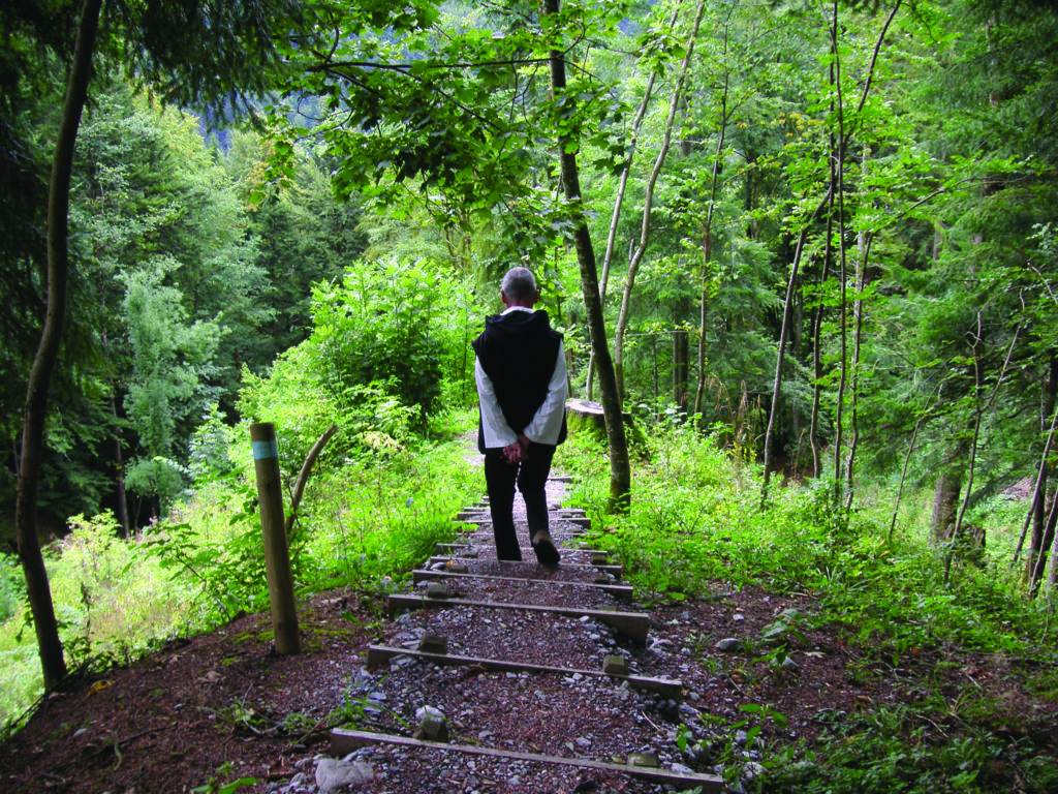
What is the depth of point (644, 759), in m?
2.42
